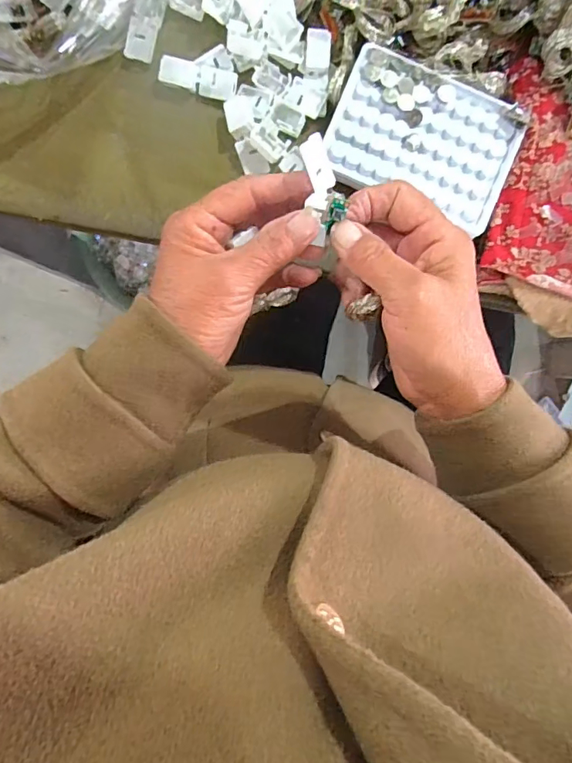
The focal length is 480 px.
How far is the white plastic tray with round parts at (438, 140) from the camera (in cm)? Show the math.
Opposite edges: (335, 107), (507, 179)
Real span ≈ 13.2 cm
Span in pixels = sqrt((507 - 335)^2 + (179 - 107)^2) = 186 px
Distance = focal length * real span / span in pixels = 480 * 13.2 / 186 = 34.1 cm
